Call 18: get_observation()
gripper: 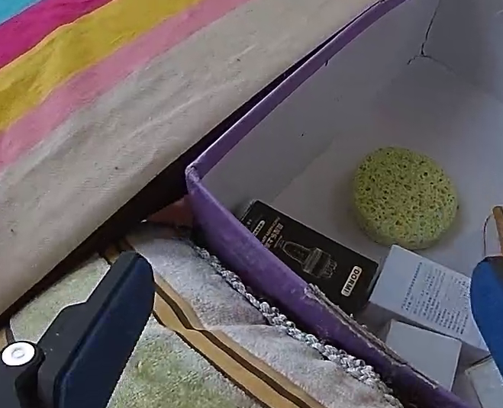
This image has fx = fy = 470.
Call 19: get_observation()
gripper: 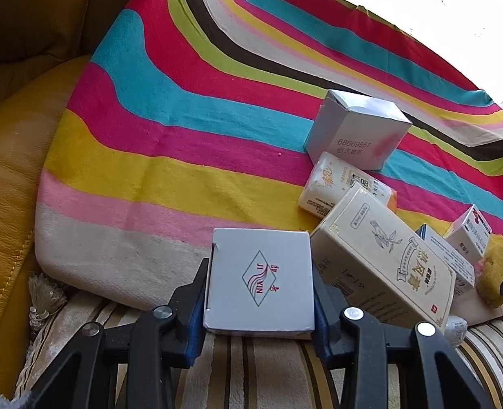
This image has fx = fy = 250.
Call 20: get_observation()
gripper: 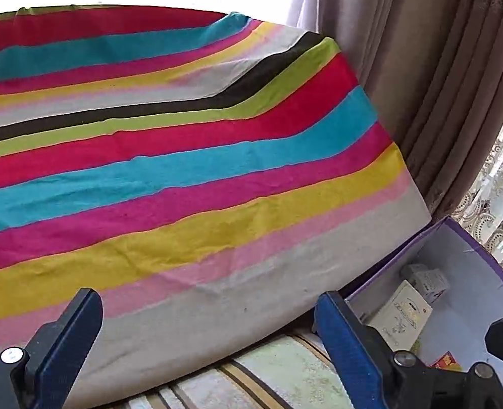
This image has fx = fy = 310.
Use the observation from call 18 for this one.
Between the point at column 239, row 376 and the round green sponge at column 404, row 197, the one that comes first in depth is the point at column 239, row 376.
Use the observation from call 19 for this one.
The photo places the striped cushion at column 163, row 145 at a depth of 19.4 centimeters.
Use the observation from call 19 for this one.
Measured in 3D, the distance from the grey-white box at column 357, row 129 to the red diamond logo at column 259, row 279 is 15.1 centimeters.
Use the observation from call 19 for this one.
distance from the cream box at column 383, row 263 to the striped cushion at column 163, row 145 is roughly 17.9 centimeters
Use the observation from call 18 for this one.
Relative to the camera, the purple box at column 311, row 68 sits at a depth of 24.4 centimeters.
